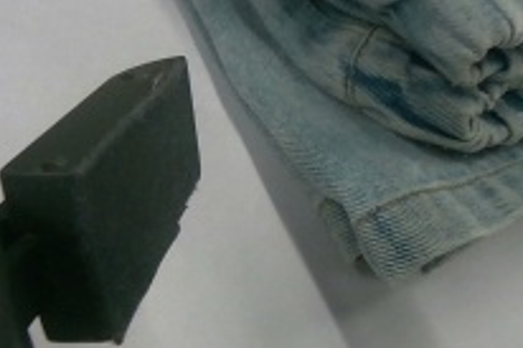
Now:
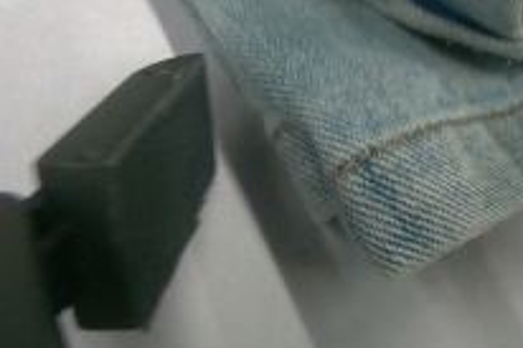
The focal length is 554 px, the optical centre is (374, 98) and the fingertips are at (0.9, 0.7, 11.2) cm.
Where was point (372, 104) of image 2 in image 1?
[378, 182]
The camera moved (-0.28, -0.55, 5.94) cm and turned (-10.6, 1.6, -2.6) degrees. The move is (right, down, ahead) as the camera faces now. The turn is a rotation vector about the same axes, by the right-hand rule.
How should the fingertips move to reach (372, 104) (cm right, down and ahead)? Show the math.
Match in image 1: (378, 182)
Lens distortion: small
With the camera's turn undone = (378, 182) rotated by (10.6, -1.6, 2.6) degrees = (361, 79)
Disparity in y = 79 - 104 = -25 px
Pixels from centre = 79 - 98 = -19 px
Depth = (focal length · move down - pixels from centre · move ahead) / disparity = (554 · (-0.55) - (-19) · 5.94) / (-25) = (-304.7 - (-112.86)) / (-25) = -191.84 / (-25) = 7.7 cm
Right of the camera = (x - centre x) · depth / focal length = (372 - 374) · 7.7 / 554 = 0.0 cm
Down from the camera = (y - centre y) · depth / focal length = (104 - 98) · 7.7 / 554 = 0.1 cm
From the fingertips = (right, down, depth) - fingertips = (0.0, 0.1, 7.7) - (0.9, 0.7, 11.2) = (-0.9, -0.6, -3.5) cm
Would the fingertips close on that exact spot? maybe
